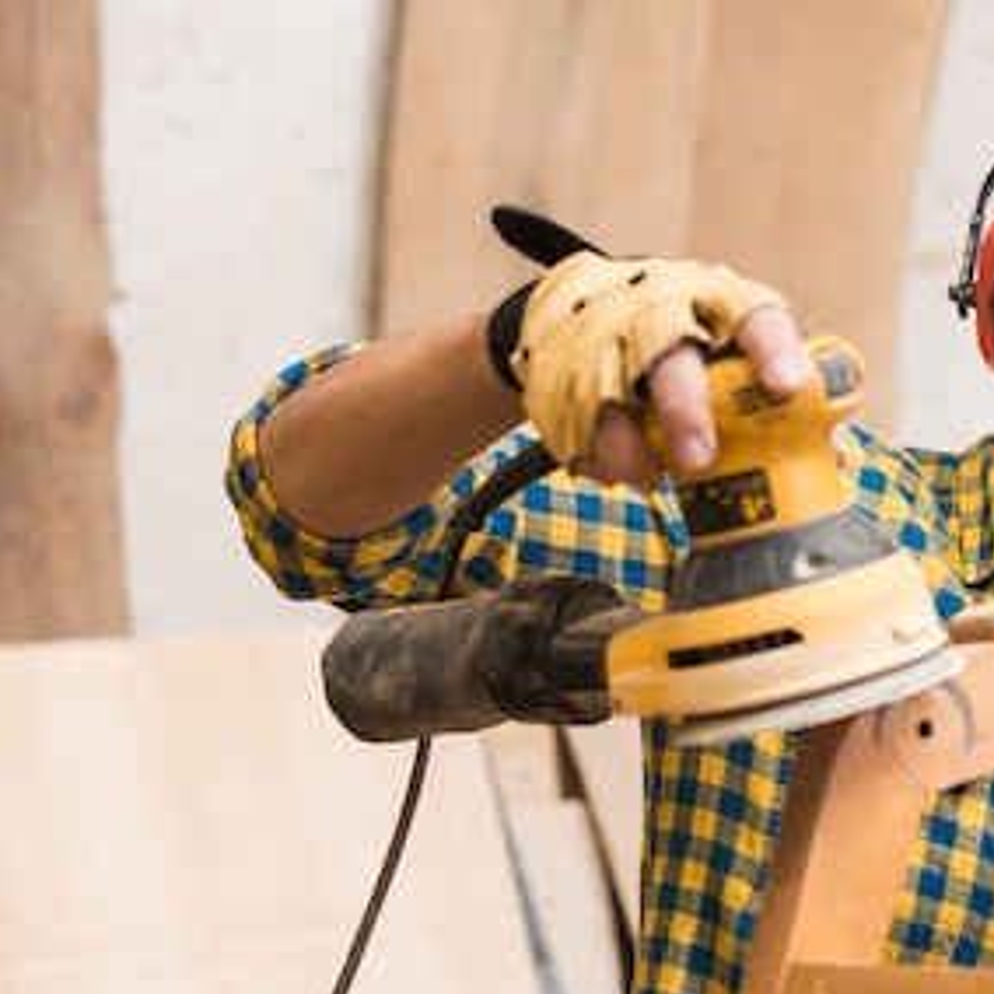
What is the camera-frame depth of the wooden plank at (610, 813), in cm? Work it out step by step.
Edge pixels: (566, 729), (637, 936)
Real size across the line of sight ≈ 27.6 cm
Size in pixels = √((637 − 566)² + (936 − 729)²) = 219 px
Focal length ≈ 2570 px
Depth = focal length × real size / size in pixels = 2570 × 27.6 / 219 = 323.9 cm
